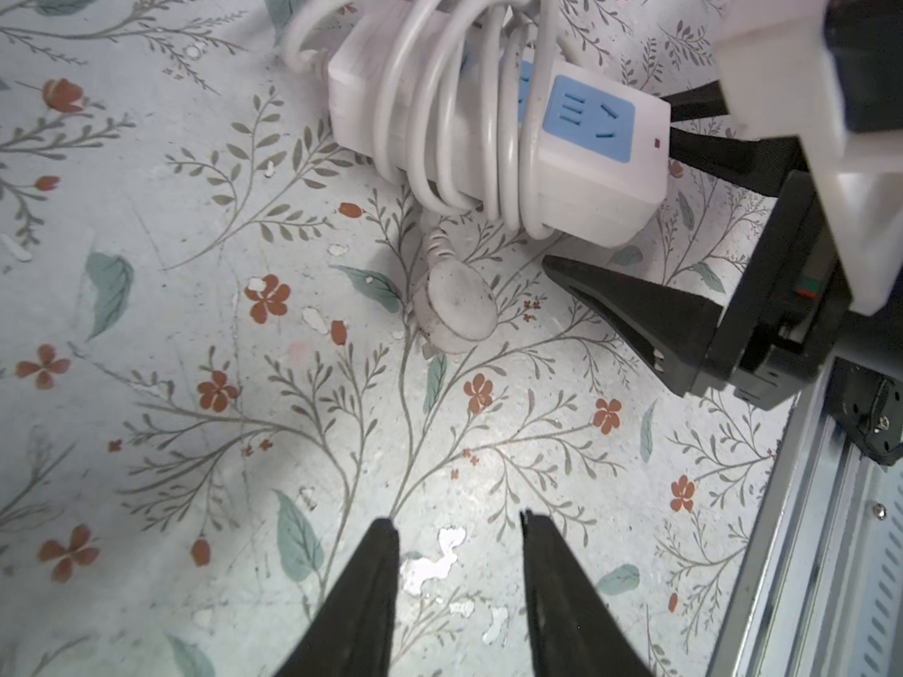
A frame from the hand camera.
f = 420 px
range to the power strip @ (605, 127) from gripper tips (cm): 13.5
